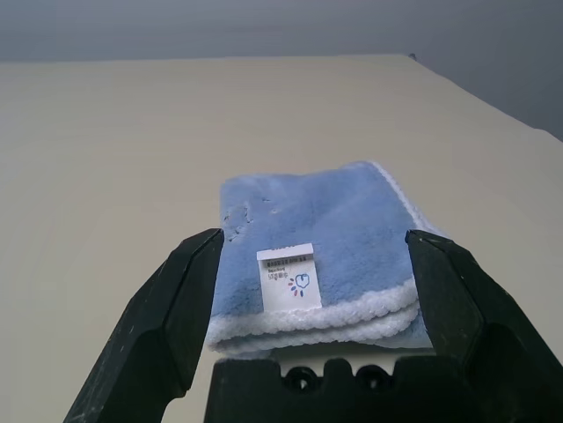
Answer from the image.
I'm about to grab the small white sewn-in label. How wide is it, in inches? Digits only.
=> 0.9
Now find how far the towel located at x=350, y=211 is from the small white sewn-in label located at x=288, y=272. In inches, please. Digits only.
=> 1.9
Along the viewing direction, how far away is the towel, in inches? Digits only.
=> 6.8
